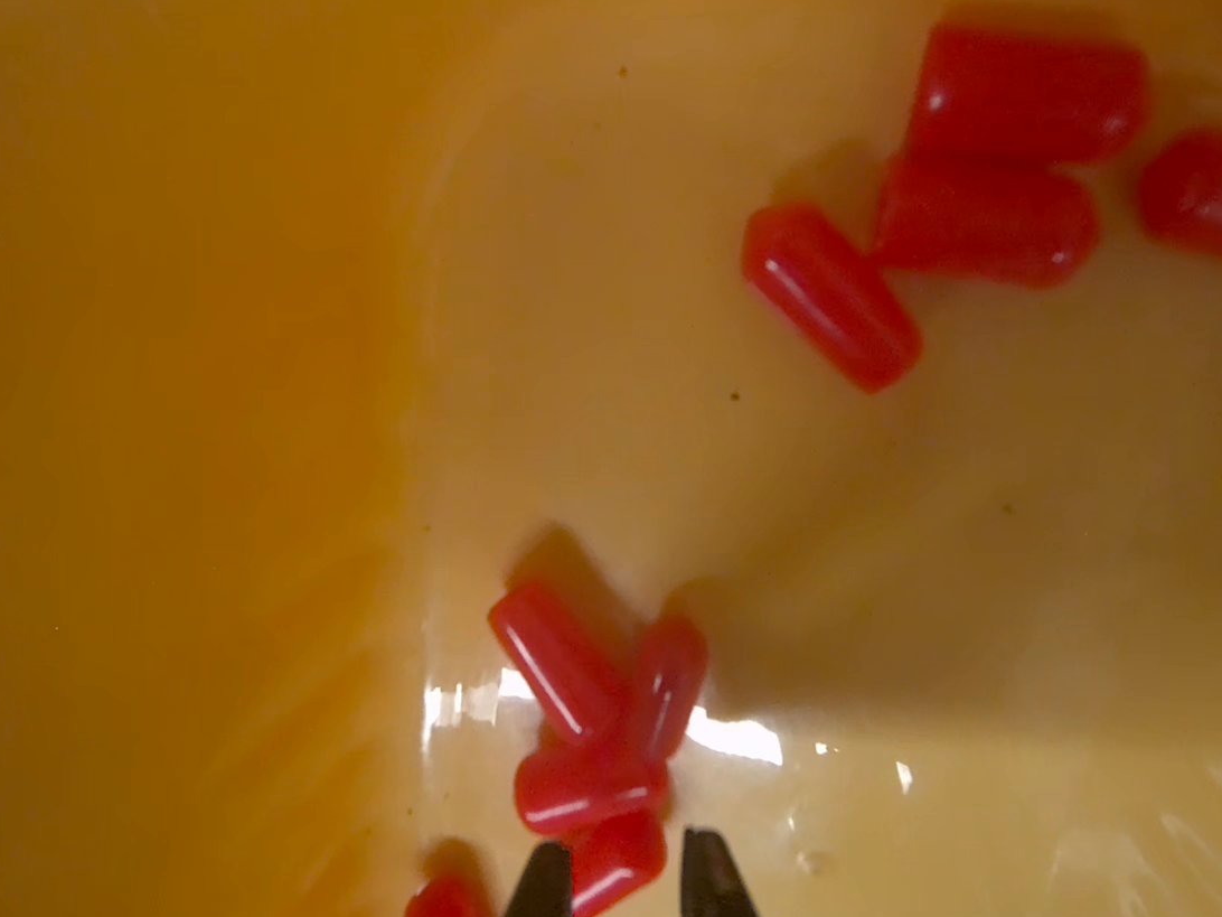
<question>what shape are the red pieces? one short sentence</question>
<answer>They are short cylinders, some with a rounded end.</answer>
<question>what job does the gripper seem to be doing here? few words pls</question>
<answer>picking small red pieces from a bin</answer>
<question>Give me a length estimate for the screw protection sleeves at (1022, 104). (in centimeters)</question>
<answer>About 2.4 centimetres</answer>
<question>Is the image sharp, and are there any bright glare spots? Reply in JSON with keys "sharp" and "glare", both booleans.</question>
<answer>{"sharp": false, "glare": true}</answer>
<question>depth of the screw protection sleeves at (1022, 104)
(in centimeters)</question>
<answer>About 8.1 centimetres</answer>
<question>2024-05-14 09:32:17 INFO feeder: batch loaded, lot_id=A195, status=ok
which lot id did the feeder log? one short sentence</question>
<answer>The logged lot id is A195.</answer>
